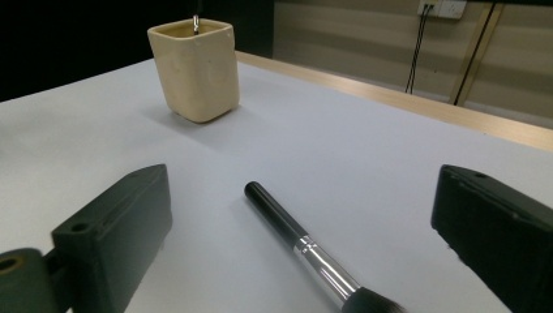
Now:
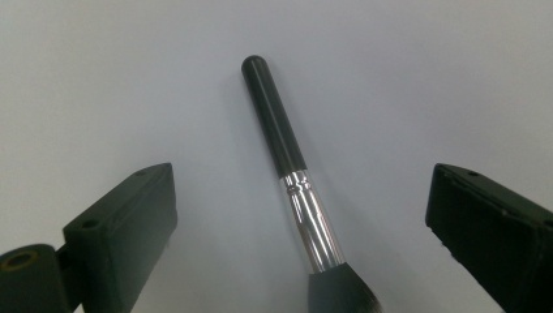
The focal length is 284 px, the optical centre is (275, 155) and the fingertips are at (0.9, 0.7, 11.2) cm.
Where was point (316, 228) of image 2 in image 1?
[331, 268]
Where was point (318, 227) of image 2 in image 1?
[333, 267]
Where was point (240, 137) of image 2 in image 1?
[252, 235]
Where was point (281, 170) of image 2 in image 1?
[291, 240]
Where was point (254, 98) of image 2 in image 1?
[258, 205]
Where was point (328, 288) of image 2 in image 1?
[353, 306]
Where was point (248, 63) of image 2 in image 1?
[248, 187]
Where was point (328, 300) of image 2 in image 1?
out of view
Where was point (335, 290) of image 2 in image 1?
[360, 306]
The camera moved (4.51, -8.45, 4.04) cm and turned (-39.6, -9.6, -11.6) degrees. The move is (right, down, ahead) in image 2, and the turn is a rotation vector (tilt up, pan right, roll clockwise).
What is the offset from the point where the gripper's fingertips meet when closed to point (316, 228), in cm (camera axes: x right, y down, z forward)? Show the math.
Same point in image 1: (331, 268)
Lens distortion: small
With the camera's turn undone = (331, 268) rotated by (39.6, 9.6, 11.6) degrees = (377, 79)
Shift in y = 79 - 228 = -149 px
Pixels from centre = 79 - 155 = -76 px
Depth = (focal length × move down - pixels from centre × move ahead) / shift = (284 × (-8.45) - (-76) × 4.04) / (-149) = (-2399.8 - (-307.04)) / (-149) = -2092.76 / (-149) = 14.0 cm
Right of the camera = (x - centre x) × depth / focal length = (316 - 275) × 14.0 / 284 = 2.0 cm
Down from the camera = (y - centre y) × depth / focal length = (228 - 155) × 14.0 / 284 = 3.6 cm
From the fingertips = (right, down, depth) - fingertips = (2.0, 3.6, 14.0) - (0.9, 0.7, 11.2) = (1.1, 2.9, 2.8) cm
Between the fingers? no
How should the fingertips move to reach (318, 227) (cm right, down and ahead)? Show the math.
Same point in image 1: (333, 267)
Lens distortion: small
With the camera's turn undone = (333, 267) rotated by (39.6, 9.6, 11.6) degrees = (379, 79)
Shift in y = 79 - 227 = -148 px
Pixels from centre = 79 - 155 = -76 px
Depth = (focal length × move down - pixels from centre × move ahead) / shift = (284 × (-8.45) - (-76) × 4.04) / (-148) = (-2399.8 - (-307.04)) / (-148) = -2092.76 / (-148) = 14.1 cm
Right of the camera = (x - centre x) × depth / focal length = (318 - 275) × 14.1 / 284 = 2.1 cm
Down from the camera = (y - centre y) × depth / focal length = (227 - 155) × 14.1 / 284 = 3.6 cm
From the fingertips = (right, down, depth) - fingertips = (2.1, 3.6, 14.1) - (0.9, 0.7, 11.2) = (1.2, 2.9, 2.9) cm
Between the fingers? no
